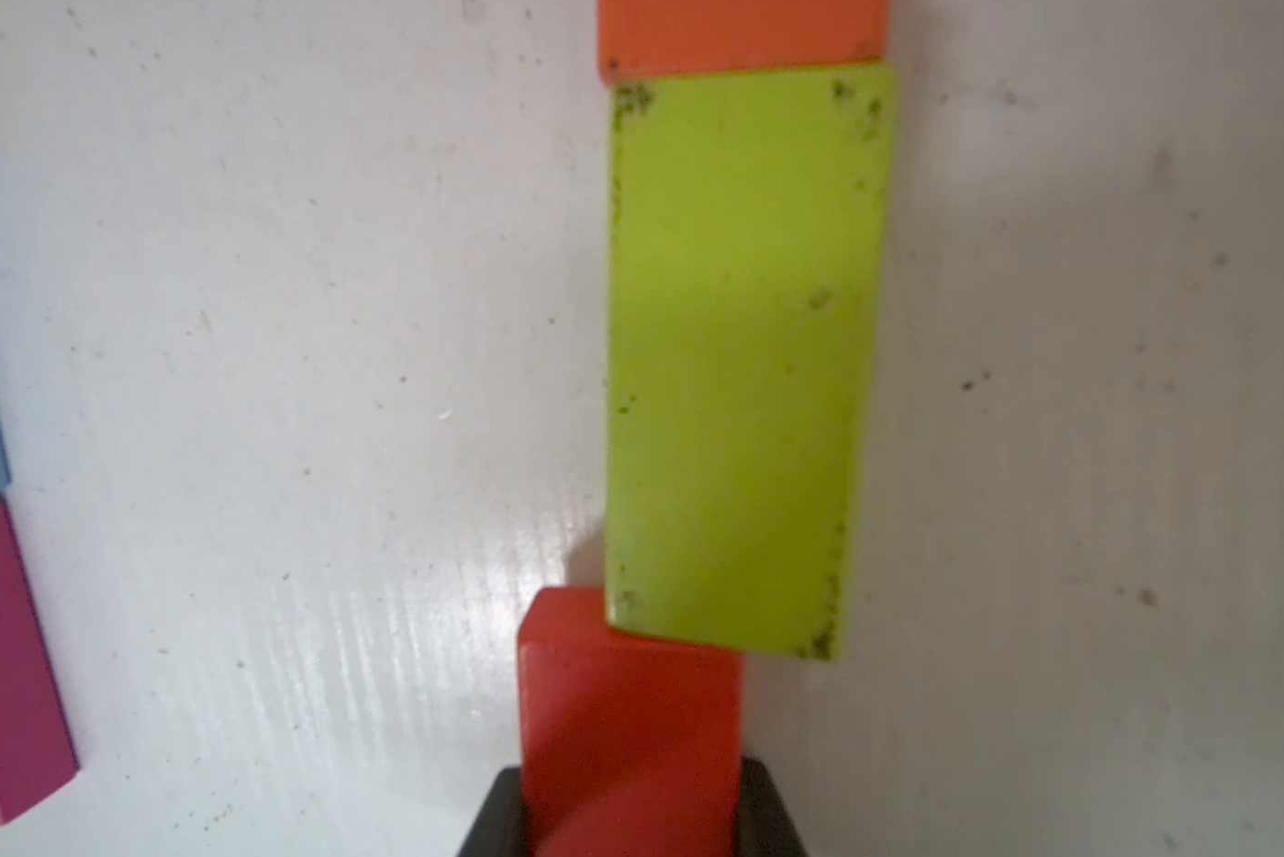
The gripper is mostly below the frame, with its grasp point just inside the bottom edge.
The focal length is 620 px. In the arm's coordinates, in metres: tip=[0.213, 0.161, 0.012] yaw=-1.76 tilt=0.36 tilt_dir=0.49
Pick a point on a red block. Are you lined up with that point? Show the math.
Red block: pixel (626, 697)
Going straight down, the gripper lands at: (625, 806)
Gap right in the picture ≈ 0.003 m
Gap up in the picture ≈ 0.024 m
Picture right, in the arm's axes = (cos(yaw), sin(yaw)) = (cos(-1.76), sin(-1.76)) = (-0.188, -0.982)
Picture up, in the arm's axes = (-sin(yaw), cos(yaw)) = (0.982, -0.188)
Move = gap right × picture right + gap up × picture up = 0.003 × (-0.188, -0.982) + 0.024 × (0.982, -0.188) = (0.023, -0.007) m
Goal = tip + move = (0.213, 0.161) + (0.023, -0.007) = (0.236, 0.154) m
Length of the move = √(0.023² + (-0.007)²) = 0.024 m
Lined up (within 0.02 m)? 0.024 ≥ 0.02, so no
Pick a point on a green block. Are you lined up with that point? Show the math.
Green block: pixel (742, 365)
Going straight down, the gripper lands at: (625, 806)
Gap right in the picture ≈ 0.015 m
Gap up in the picture ≈ 0.064 m
Picture right, in the arm's axes = (cos(yaw), sin(yaw)) = (cos(-1.76), sin(-1.76)) = (-0.188, -0.982)
Picture up, in the arm's axes = (-sin(yaw), cos(yaw)) = (0.982, -0.188)
Move = gap right × picture right + gap up × picture up = 0.015 × (-0.188, -0.982) + 0.064 × (0.982, -0.188) = (0.060, -0.027) m
Goal = tip + move = (0.213, 0.161) + (0.060, -0.027) = (0.273, 0.134) m
Length of the move = √(0.060² + (-0.027)²) = 0.066 m
Lined up (within 0.02 m)? 0.066 ≥ 0.02, so no
